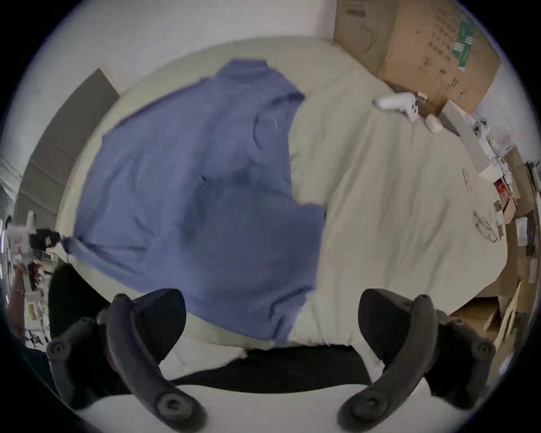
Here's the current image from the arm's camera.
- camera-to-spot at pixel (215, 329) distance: 15.7 centimetres
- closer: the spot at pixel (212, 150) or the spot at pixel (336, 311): the spot at pixel (336, 311)
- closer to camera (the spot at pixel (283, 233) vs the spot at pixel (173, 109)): the spot at pixel (283, 233)
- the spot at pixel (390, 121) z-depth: 22.0 centimetres
